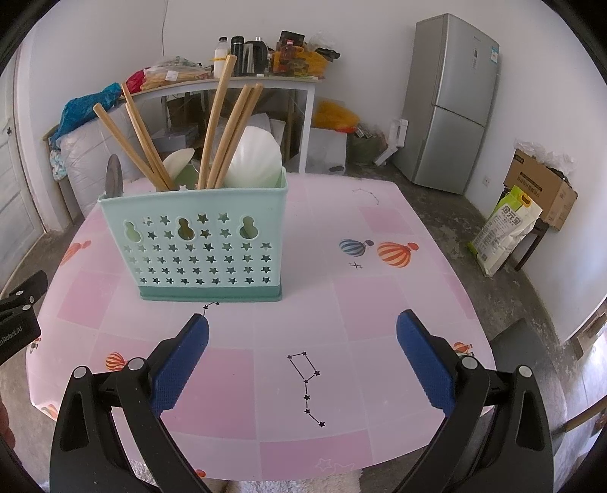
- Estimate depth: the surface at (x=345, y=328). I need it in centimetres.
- 25.3 centimetres.
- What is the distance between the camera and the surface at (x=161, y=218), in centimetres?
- 18.0 centimetres.
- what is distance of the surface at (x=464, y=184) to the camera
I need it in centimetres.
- 175.7 centimetres.
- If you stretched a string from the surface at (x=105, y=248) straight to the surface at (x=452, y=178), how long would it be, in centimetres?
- 234.0 centimetres.
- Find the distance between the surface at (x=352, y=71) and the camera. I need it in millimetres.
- 1658 millimetres.
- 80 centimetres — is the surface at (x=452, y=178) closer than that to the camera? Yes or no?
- No.
